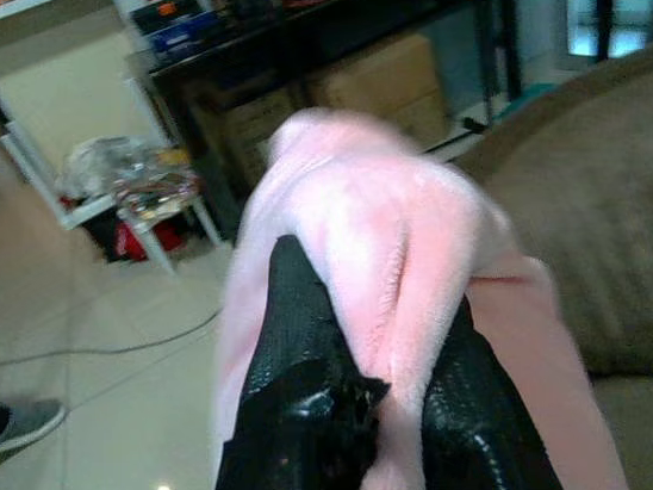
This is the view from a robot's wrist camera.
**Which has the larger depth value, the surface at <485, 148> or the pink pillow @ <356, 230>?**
The surface at <485, 148>

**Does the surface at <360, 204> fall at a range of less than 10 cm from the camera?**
Yes

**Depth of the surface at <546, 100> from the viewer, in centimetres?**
About 55 cm

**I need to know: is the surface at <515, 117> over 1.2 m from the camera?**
No

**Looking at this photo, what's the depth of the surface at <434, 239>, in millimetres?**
About 65 mm

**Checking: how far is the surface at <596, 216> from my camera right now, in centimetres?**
About 51 cm

